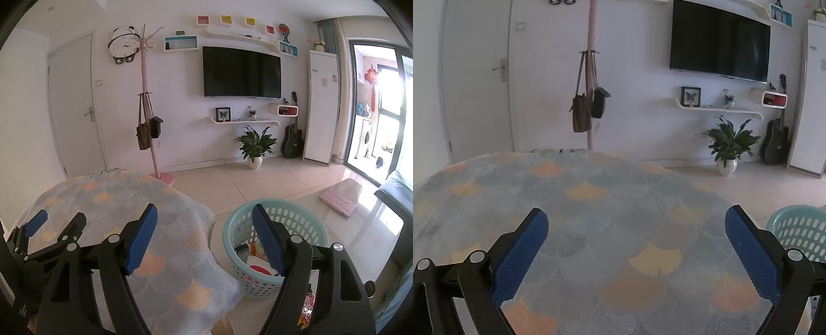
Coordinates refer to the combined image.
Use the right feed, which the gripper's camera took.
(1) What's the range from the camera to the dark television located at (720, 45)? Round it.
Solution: Approximately 156 centimeters
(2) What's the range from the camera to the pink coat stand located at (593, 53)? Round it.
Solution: Approximately 139 centimeters
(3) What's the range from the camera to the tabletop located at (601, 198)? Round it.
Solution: Approximately 32 centimeters
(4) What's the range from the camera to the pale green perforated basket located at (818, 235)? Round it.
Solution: Approximately 35 centimeters
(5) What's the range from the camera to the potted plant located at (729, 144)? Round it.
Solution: Approximately 170 centimeters
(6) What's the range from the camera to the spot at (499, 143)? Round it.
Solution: Approximately 182 centimeters
